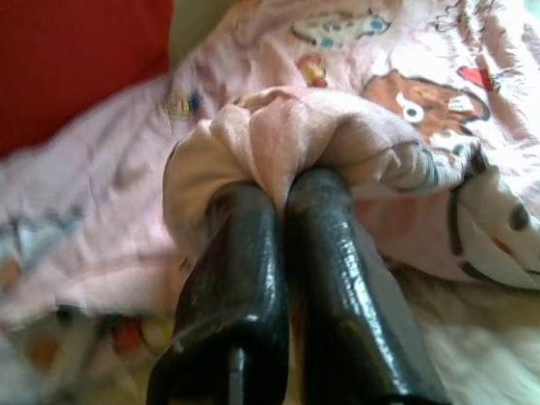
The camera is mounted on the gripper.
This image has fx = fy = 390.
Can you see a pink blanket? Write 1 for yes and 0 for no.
1

